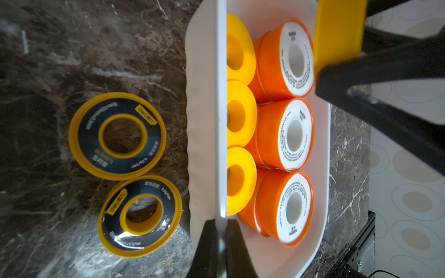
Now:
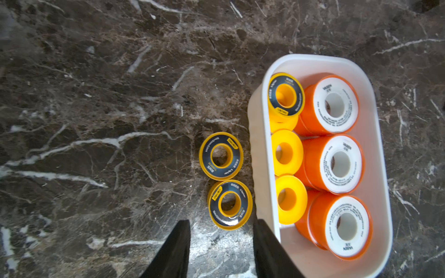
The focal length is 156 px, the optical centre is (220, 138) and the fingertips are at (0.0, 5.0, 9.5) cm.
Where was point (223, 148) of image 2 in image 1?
[131, 123]
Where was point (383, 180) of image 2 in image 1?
[327, 155]
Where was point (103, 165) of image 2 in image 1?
out of view
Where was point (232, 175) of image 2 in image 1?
[147, 168]
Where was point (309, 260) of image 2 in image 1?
[254, 254]
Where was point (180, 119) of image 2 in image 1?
[21, 59]
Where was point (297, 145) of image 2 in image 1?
[251, 107]
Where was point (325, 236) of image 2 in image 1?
[276, 224]
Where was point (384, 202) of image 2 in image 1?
[325, 178]
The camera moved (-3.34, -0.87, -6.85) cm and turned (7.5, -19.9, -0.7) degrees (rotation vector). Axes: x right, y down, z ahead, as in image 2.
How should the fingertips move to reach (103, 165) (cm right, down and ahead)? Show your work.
In image 1: out of view, so can't triangulate
Depth by eye ≈ 17.4 cm
Right of the camera ≈ -13.1 cm
Down from the camera ≈ 2.8 cm
Offset = (right, down, depth) - fingertips = (-13.1, 2.8, 17.4) - (0.0, 5.0, 9.5) = (-13.1, -2.2, 7.9) cm
If I closed now, would that point be between the fingertips? no
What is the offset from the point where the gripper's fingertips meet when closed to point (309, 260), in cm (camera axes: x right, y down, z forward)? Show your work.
In image 1: (254, 254)
Lens distortion: small
Corrected for the turn = (254, 254) rotated by (-7.5, 19.9, 0.7) degrees = (326, 315)
Parallax in y = 315 - 260 = 55 px
Pixels from centre = 315 - 138 = 177 px
Depth = (focal length * move down - pixels from centre * move ahead) / parallax = (156 * (-0.87) - 177 * (-6.85)) / 55 = (-135.72 - (-1212.45)) / 55 = 1076.73 / 55 = 19.6 cm
Right of the camera ≈ 11.2 cm
Down from the camera ≈ 14.4 cm
Offset = (right, down, depth) - fingertips = (11.2, 14.4, 19.6) - (0.0, 5.0, 9.5) = (11.2, 9.4, 10.1) cm
If I closed now, would that point be between the fingertips? no
